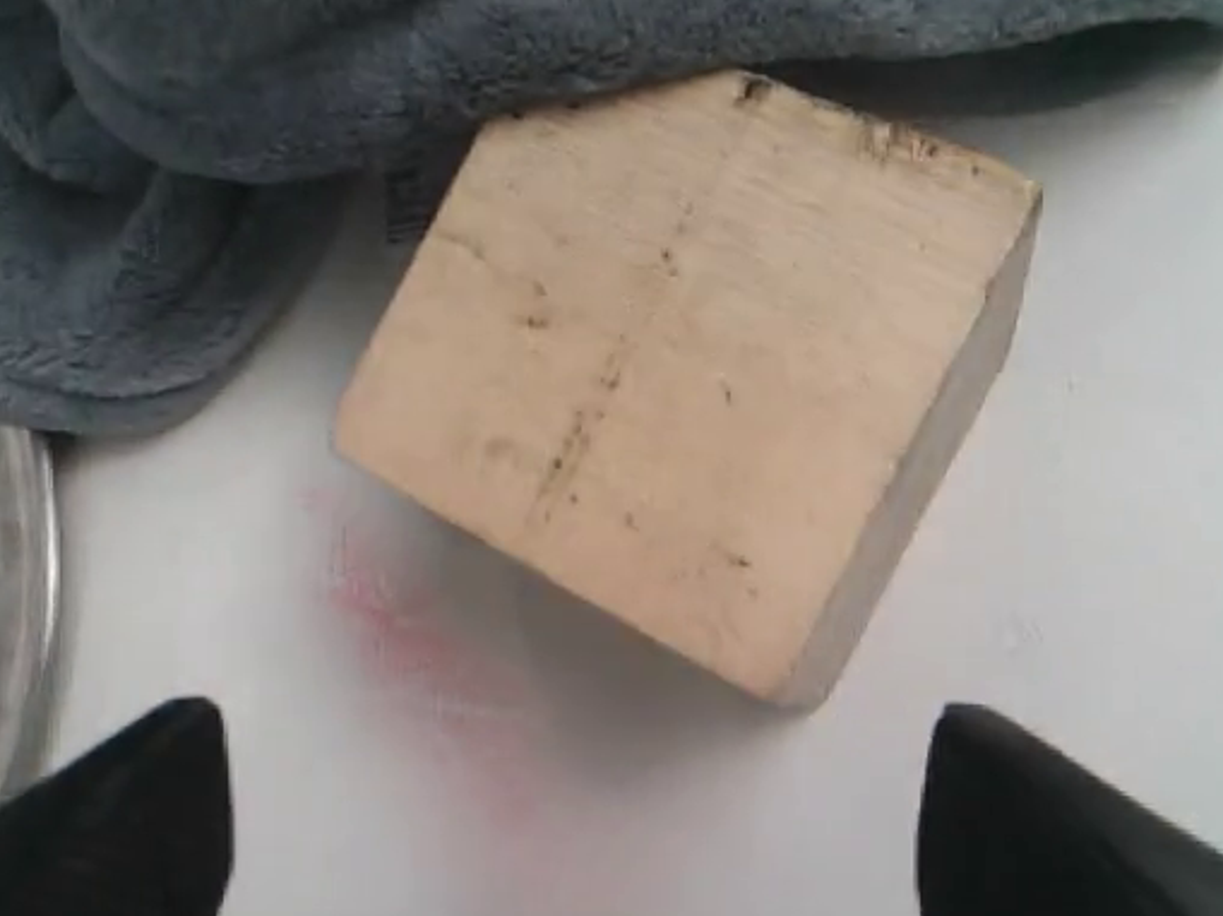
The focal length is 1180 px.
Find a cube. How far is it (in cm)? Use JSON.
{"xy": [681, 373], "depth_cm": 16.6}
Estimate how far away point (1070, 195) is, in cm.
23.8
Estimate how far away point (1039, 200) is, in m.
0.163
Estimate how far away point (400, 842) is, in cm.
25.6
